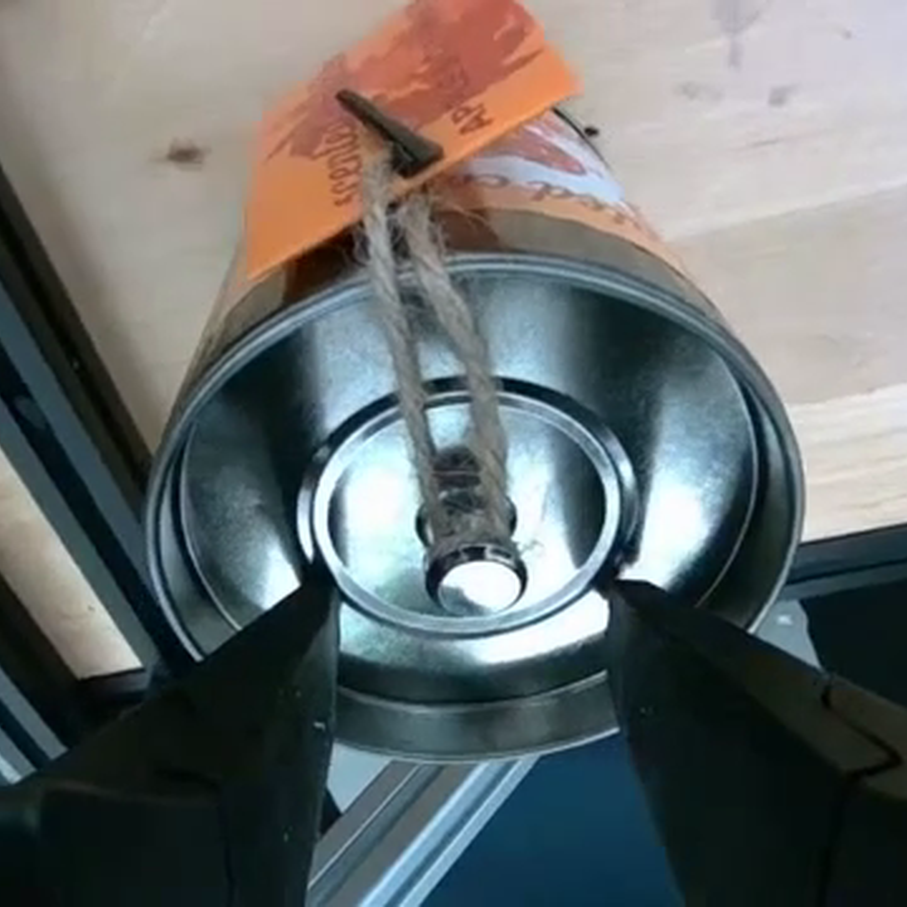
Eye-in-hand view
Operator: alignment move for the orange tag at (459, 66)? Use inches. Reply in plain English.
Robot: Depth aside, aligning with the orange tag at (459, 66) needs a move of 0.0 inches left and 2.7 inches up.
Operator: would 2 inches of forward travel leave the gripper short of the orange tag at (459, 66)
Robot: No
